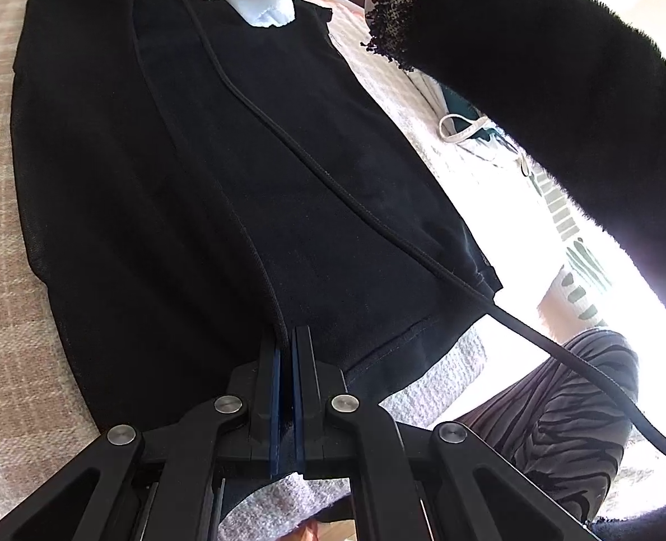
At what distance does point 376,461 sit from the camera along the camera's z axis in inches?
2.46

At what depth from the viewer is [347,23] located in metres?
0.45

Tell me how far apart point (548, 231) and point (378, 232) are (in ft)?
1.83

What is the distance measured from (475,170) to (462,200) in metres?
0.12

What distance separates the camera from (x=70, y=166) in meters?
0.12

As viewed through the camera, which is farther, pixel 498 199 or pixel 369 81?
pixel 498 199

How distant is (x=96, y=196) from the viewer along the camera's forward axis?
0.399 ft

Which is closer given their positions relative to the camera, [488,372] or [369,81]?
[488,372]

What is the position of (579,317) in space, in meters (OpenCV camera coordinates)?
(0.540, 0.111, 0.609)

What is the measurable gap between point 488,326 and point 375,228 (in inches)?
5.72

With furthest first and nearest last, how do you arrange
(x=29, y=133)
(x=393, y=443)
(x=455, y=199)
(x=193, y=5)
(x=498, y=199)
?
(x=498, y=199), (x=455, y=199), (x=193, y=5), (x=29, y=133), (x=393, y=443)

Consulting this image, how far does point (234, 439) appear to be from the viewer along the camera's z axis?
0.226 ft

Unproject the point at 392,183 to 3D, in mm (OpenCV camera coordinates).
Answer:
(44, -62, 244)

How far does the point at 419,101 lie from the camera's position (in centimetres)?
44.0

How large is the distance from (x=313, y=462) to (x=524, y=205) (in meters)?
0.60

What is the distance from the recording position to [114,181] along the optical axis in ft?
0.41

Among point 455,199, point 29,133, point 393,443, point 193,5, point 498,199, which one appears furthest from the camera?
point 498,199

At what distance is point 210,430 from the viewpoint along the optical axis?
0.219 ft

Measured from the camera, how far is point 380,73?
15.93 inches

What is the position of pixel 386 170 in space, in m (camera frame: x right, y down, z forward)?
(0.040, -0.073, 0.247)

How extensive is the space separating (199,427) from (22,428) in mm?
85

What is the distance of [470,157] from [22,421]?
1.756ft

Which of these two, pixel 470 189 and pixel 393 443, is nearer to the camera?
pixel 393 443
